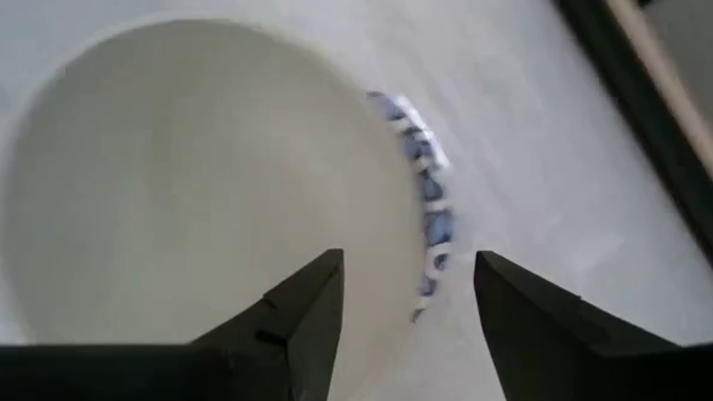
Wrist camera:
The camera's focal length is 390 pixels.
Measured from the camera, point (534, 324) is 6.9 cm away.
Between point (394, 76) and point (617, 194), the distance is 19.0 cm.
In camera coordinates, point (394, 76) has a depth of 29.6 cm.
From where the picture was taken, point (617, 194) is about 28.2 cm away.
A straight line from point (534, 324) to point (639, 233) would be 27.6 cm long.
Point (651, 322) lies at roughly 27.7 cm from the camera.
